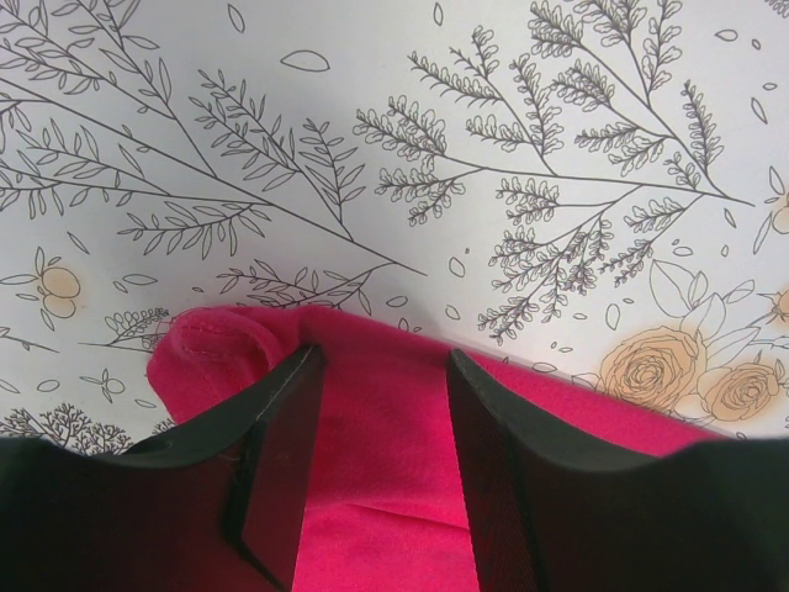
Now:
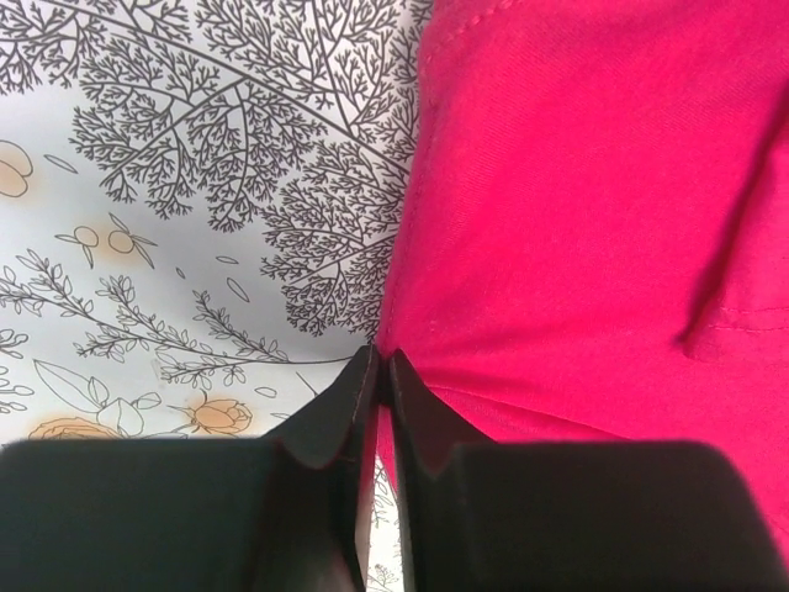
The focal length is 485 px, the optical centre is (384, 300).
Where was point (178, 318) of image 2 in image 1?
out of view
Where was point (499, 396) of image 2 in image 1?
out of view
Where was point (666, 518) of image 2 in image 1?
on the gripper
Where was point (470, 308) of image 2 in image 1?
out of view
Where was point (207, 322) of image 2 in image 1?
out of view
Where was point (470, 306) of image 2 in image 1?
out of view
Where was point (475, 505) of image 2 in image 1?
on the gripper
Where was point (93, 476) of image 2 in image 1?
on the gripper
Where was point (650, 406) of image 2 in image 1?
out of view
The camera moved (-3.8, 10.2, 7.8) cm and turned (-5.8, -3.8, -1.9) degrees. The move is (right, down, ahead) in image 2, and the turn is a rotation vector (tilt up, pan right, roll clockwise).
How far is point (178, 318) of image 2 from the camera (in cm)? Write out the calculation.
Match in image 1: out of view, so can't triangulate
Estimated depth ≈ 14.3 cm
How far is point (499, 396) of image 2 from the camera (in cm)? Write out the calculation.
Match in image 1: out of view, so can't triangulate
Estimated depth ≈ 15.5 cm
